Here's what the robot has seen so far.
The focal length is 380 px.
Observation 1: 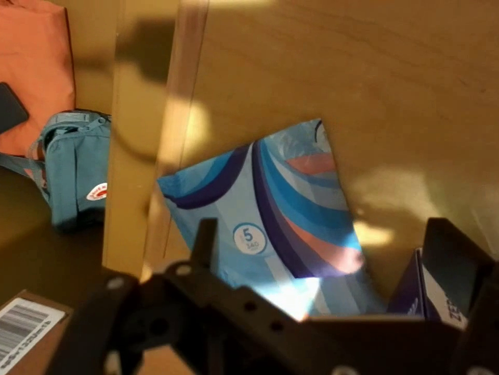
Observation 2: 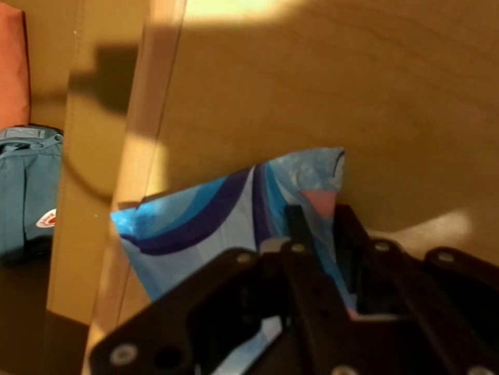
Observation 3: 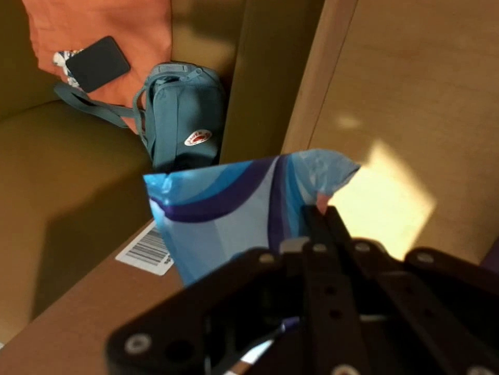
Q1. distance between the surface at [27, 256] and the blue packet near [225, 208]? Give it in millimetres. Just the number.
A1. 544

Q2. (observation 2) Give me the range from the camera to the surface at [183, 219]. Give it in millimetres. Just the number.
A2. 179

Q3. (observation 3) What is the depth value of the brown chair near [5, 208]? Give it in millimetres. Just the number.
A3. 652

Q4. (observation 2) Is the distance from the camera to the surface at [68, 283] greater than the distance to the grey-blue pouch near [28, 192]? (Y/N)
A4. N

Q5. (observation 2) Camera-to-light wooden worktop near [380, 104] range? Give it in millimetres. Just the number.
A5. 154

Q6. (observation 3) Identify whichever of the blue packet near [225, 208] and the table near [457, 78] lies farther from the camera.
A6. table

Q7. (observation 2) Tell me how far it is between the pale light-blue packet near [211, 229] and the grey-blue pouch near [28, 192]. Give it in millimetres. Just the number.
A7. 417

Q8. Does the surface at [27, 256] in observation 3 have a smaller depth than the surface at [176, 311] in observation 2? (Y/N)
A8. N

